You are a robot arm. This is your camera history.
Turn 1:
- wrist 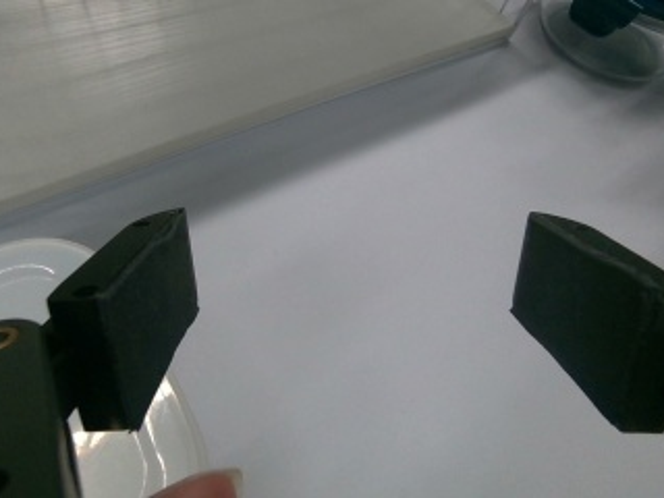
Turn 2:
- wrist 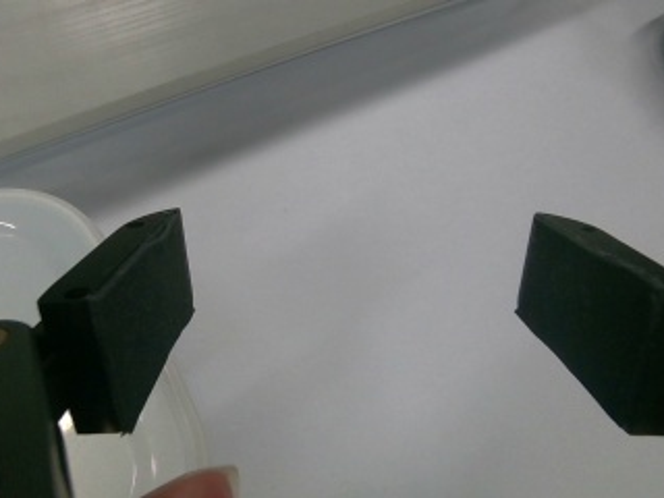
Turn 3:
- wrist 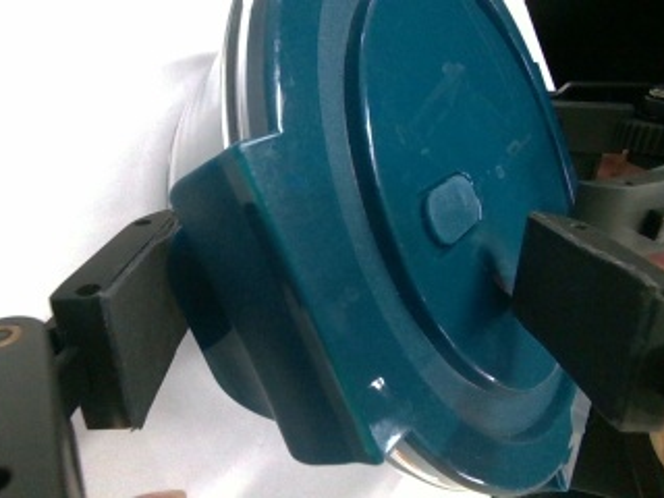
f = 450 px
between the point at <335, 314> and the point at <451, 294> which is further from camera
the point at <451, 294>

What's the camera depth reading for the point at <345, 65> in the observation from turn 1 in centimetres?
~30.2 centimetres

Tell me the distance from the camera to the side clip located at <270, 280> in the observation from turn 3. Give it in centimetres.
~5.9 centimetres

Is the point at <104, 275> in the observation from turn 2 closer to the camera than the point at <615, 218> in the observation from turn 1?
yes

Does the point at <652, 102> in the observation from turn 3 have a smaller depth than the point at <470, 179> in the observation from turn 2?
yes

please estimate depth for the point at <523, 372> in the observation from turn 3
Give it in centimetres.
~9.6 centimetres

